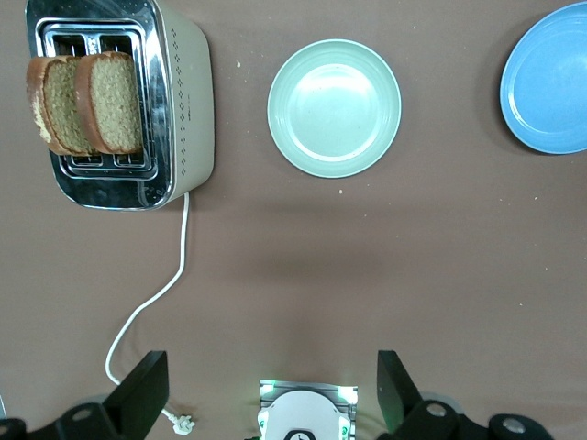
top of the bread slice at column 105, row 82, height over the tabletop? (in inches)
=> Its top is 9 inches up.
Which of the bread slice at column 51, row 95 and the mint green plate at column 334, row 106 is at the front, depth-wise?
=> The bread slice, it seems.
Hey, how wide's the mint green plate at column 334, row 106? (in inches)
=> Approximately 8 inches.
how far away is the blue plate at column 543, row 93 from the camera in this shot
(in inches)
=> Estimated at 20 inches.
